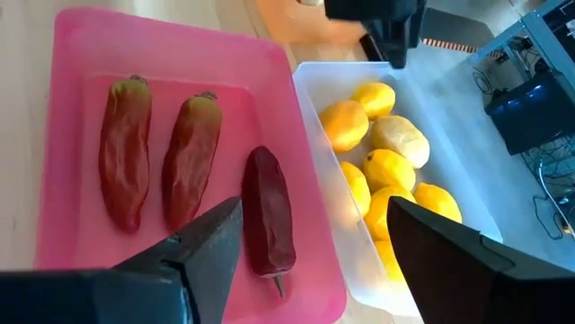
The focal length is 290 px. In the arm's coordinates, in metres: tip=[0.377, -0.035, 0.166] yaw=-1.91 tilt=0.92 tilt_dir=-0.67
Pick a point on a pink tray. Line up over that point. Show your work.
Pink tray: pixel (82, 45)
Where the gripper would land: (219, 269)
Error right in the image ≈ -0.140 m
Error up in the image ≈ 0.156 m
Image right, in the arm's axes = (cos(yaw), sin(yaw)) = (cos(-1.91), sin(-1.91)) = (-0.333, -0.943)
Image up, in the arm's axes = (-sin(yaw), cos(yaw)) = (0.943, -0.333)
Move = error right × image right + error up × image up = -0.140 × (-0.333, -0.943) + 0.156 × (0.943, -0.333) = (0.194, 0.080) m
New position = tip + move = (0.377, -0.035) + (0.194, 0.080) = (0.571, 0.045) m
Length of the move = √(0.194² + 0.080²) = 0.210 m
Lined up before the move (within 0.02 m)? 0.210 ≥ 0.02, so no
